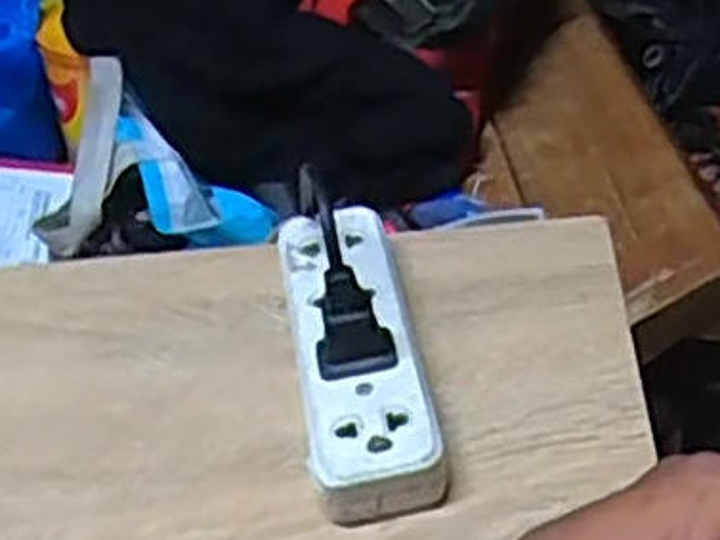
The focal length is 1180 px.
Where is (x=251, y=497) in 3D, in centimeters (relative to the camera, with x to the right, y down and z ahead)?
(-3.7, 7.8, 41.1)

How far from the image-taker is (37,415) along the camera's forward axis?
0.46m

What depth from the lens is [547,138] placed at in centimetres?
97.6

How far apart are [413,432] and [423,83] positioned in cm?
63.4

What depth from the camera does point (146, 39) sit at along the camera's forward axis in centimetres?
92.9

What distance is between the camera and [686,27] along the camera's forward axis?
110.5 centimetres

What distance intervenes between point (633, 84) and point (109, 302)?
62.3 centimetres

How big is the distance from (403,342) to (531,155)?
573 millimetres

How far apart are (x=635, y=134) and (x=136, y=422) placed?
1.989 feet

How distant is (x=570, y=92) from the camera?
1.00 m

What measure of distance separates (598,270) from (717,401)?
74.7cm

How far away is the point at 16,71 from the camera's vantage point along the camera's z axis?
1.08 meters

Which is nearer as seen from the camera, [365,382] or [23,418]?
[365,382]

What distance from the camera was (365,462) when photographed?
1.254ft

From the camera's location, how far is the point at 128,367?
1.529 feet

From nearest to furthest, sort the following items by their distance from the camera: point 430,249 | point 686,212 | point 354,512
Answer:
point 354,512 < point 430,249 < point 686,212

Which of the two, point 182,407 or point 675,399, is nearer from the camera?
point 182,407

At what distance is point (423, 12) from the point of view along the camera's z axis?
965 mm

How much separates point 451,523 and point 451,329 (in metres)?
0.09

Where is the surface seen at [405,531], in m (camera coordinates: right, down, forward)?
(0.015, 0.086, 0.387)

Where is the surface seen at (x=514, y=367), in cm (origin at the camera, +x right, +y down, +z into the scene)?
(5.8, 3.6, 44.0)

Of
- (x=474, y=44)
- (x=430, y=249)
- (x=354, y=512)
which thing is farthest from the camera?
(x=474, y=44)

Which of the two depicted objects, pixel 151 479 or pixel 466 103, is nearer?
pixel 151 479
